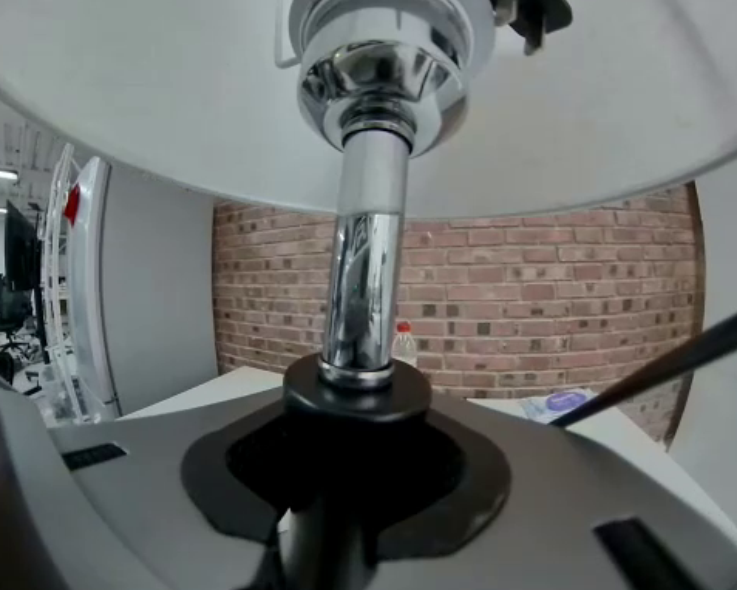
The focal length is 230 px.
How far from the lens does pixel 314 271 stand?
866mm

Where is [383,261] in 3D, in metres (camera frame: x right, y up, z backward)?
(0.005, 0.010, -0.067)

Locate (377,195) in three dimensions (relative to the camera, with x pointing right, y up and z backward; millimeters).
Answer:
(3, 29, -64)

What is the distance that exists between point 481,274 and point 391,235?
730mm

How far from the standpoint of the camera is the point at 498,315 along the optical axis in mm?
705

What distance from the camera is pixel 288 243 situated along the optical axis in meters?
0.888

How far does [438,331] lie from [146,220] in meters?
1.107

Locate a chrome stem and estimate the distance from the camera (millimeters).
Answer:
(365,260), 66 millimeters

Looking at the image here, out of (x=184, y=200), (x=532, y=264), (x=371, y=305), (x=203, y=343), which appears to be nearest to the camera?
(x=371, y=305)

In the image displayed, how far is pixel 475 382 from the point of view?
74.4cm

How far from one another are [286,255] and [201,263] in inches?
16.25

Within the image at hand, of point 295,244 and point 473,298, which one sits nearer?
point 473,298

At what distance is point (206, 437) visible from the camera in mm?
54

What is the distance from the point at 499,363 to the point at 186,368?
47.49 inches

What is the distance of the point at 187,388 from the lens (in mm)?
825

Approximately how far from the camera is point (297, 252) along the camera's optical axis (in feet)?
2.887

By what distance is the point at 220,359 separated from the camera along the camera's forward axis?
3.527ft

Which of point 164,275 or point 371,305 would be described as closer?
point 371,305
